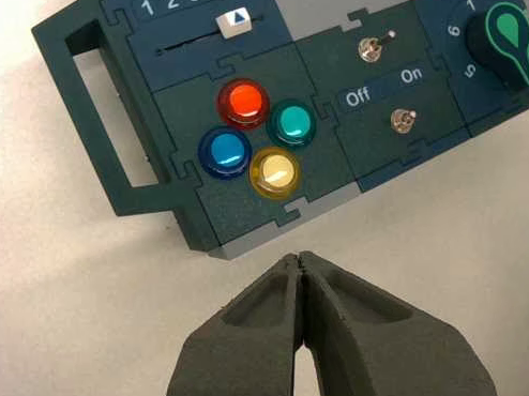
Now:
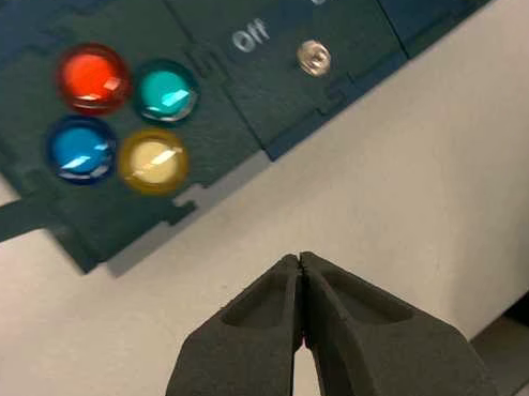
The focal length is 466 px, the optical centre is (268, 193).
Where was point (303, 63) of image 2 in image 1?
[393, 123]
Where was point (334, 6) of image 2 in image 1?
[419, 87]
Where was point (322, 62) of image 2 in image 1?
[407, 125]
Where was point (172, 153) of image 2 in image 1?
[290, 169]
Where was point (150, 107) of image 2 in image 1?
[281, 131]
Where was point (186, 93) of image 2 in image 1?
[308, 126]
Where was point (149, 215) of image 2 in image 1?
[263, 214]
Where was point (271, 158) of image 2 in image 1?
[361, 191]
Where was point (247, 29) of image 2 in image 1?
[356, 91]
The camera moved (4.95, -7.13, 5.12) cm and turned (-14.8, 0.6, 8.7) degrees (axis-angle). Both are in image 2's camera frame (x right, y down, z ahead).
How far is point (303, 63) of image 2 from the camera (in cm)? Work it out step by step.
Match in image 1: (393, 123)
Lens distortion: small
With the camera's turn undone = (393, 123) rotated by (14.8, -0.6, -8.7) degrees = (375, -27)
Disparity in y = -27 - 63 = -90 px
Pixels from centre = -27 - 193 = -220 px
Depth = (focal length * move down - pixels from centre * move ahead) / disparity = (466 * (-7.13) - (-220) * 5.12) / (-90) = (-3322.58 - (-1126.4)) / (-90) = -2196.18 / (-90) = 24.4 cm
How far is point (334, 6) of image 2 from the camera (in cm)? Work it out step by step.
Match in image 1: (419, 87)
Lens distortion: small
With the camera's turn undone = (419, 87) rotated by (14.8, -0.6, -8.7) degrees = (400, -74)
Disparity in y = -74 - 6 = -80 px
Pixels from centre = -74 - 193 = -267 px
Depth = (focal length * move down - pixels from centre * move ahead) / disparity = (466 * (-7.13) - (-267) * 5.12) / (-80) = (-3322.58 - (-1367.04)) / (-80) = -1955.54 / (-80) = 24.4 cm
